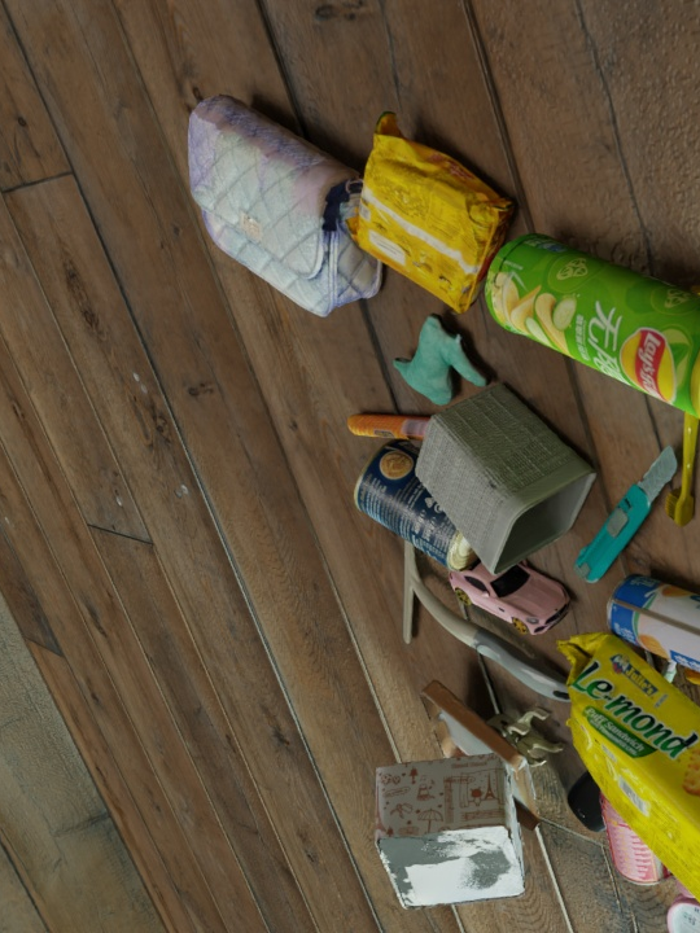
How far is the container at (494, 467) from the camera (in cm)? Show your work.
Edge pixels: (452, 403), (557, 540)
Real size: about 13.7 cm
Size in pixels = sqrt((557 - 452)^2 + (540 - 403)^2) = 173 px
Focal length: about 1190 px
Distance from the camera = focal length * real size / size in pixels = 1190 * 13.7 / 173 = 94.2 cm
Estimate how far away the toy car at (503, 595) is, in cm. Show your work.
Edge pixels: (450, 571), (551, 627)
Real size: about 10.1 cm
Size in pixels = sqrt((551 - 450)^2 + (627 - 571)^2) = 115 px
Distance from the camera = focal length * real size / size in pixels = 1190 * 10.1 / 115 = 104.5 cm
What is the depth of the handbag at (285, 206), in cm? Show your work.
Edge pixels: (187, 139), (382, 279)
Real size: about 20.4 cm
Size in pixels = sqrt((382 - 187)^2 + (279 - 139)^2) = 240 px
Distance from the camera = focal length * real size / size in pixels = 1190 * 20.4 / 240 = 101.2 cm
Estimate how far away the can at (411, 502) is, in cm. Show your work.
Edge pixels: (385, 444), (457, 571)
Real size: about 12.8 cm
Size in pixels = sqrt((457 - 385)^2 + (571 - 444)^2) = 146 px
Distance from the camera = focal length * real size / size in pixels = 1190 * 12.8 / 146 = 104.3 cm
